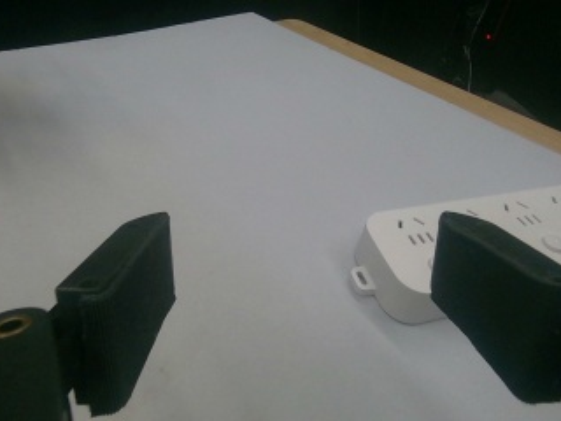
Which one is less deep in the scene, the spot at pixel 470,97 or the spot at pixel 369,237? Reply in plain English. The spot at pixel 470,97 and the spot at pixel 369,237 differ in depth, and the closer of them is the spot at pixel 369,237.
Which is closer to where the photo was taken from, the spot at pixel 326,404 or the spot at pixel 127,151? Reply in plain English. Of the spot at pixel 326,404 and the spot at pixel 127,151, the one in front from the camera's view is the spot at pixel 326,404.
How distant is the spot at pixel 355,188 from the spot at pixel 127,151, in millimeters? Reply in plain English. Straight-line distance, the spot at pixel 127,151 to the spot at pixel 355,188: 202 millimetres.
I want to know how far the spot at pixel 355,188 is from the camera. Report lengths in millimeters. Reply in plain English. Along the camera's viewing axis, the spot at pixel 355,188 is 323 millimetres out.
